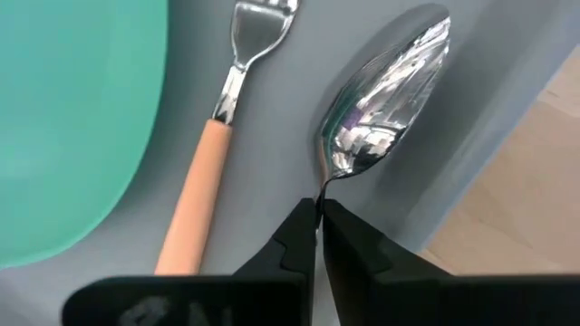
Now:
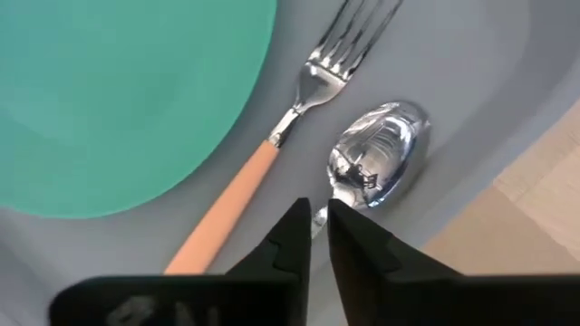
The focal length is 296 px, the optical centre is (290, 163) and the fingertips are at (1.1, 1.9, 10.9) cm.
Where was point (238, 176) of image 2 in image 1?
[192, 171]
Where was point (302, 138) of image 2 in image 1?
[257, 104]
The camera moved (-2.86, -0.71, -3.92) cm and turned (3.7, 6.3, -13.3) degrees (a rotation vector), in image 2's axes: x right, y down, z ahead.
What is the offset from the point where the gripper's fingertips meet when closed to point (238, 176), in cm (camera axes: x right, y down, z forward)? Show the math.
Match in image 1: (192, 171)
Lens distortion: small
Without the rotation = (192, 171) rotated by (-3.7, -6.3, 13.3) degrees = (153, 163)
Parallax in x = 153 - 238 = -85 px
Pixels from centre = 153 - 290 = -137 px
Depth = (focal length * move right - pixels from centre * move ahead) / parallax = (296 * (-2.86) - (-137) * (-3.92)) / (-85) = (-846.56 - 537.04) / (-85) = -1383.6 / (-85) = 16.3 cm
Right of the camera = (x - centre x) * depth / focal length = (238 - 290) * 16.3 / 296 = -2.9 cm
Down from the camera = (y - centre y) * depth / focal length = (176 - 163) * 16.3 / 296 = 0.7 cm
Offset = (right, down, depth) - fingertips = (-2.9, 0.7, 16.3) - (1.1, 1.9, 10.9) = (-4.0, -1.2, 5.4) cm
Would the fingertips close on that exact spot? no
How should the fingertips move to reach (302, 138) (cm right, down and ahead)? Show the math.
Match in image 1: (257, 104)
Lens distortion: small
Without the rotation = (257, 104) rotated by (-3.7, -6.3, 13.3) degrees = (237, 113)
Parallax in x = 237 - 302 = -65 px
Pixels from centre = 237 - 290 = -53 px
Depth = (focal length * move right - pixels from centre * move ahead) / parallax = (296 * (-2.86) - (-53) * (-3.92)) / (-65) = (-846.56 - 207.76) / (-65) = -1054.32 / (-65) = 16.2 cm
Right of the camera = (x - centre x) * depth / focal length = (302 - 290) * 16.2 / 296 = 0.7 cm
Down from the camera = (y - centre y) * depth / focal length = (138 - 163) * 16.2 / 296 = -1.4 cm
Offset = (right, down, depth) - fingertips = (0.7, -1.4, 16.2) - (1.1, 1.9, 10.9) = (-0.4, -3.3, 5.3) cm
Would the fingertips close on that exact spot? no
